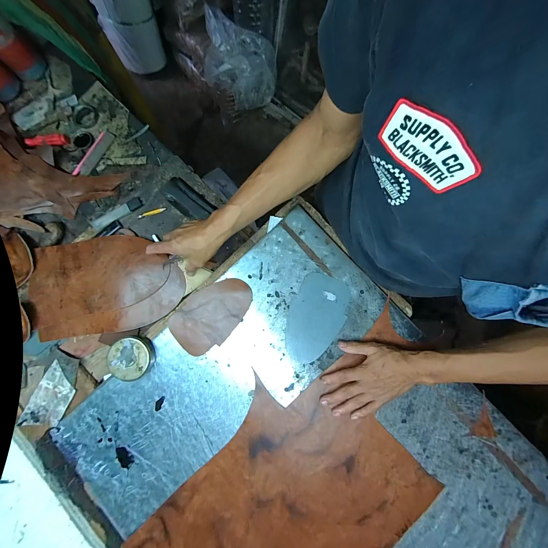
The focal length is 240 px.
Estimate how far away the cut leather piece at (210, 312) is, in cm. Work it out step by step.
Edges: (243, 281), (182, 347)
Real size across the line of sight: about 17.3 cm
Apparent size = sqrt((243 - 182)^2 + (347 - 281)^2) = 90 px
Depth = focal length * real size / apparent size = 240 * 17.3 / 90 = 46.1 cm
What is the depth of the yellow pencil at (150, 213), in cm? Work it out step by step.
Edges: (137, 217), (166, 208)
Real size across the line of sight: about 6.4 cm
Apparent size = sqrt((166 - 137)^2 + (217 - 208)^2) = 30 px
Depth = focal length * real size / apparent size = 240 * 6.4 / 30 = 51.2 cm
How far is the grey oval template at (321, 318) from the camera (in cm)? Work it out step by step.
Edges: (335, 278), (294, 360)
Real size across the line of sight: about 17.4 cm
Apparent size = sqrt((335 - 294)^2 + (360 - 278)^2) = 92 px
Depth = focal length * real size / apparent size = 240 * 17.4 / 92 = 45.4 cm
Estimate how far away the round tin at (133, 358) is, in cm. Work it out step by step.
Edges: (106, 358), (155, 358)
Real size across the line of sight: about 9.0 cm
Apparent size = 155 - 106 = 49 px
Depth = focal length * real size / apparent size = 240 * 9.0 / 49 = 44.1 cm
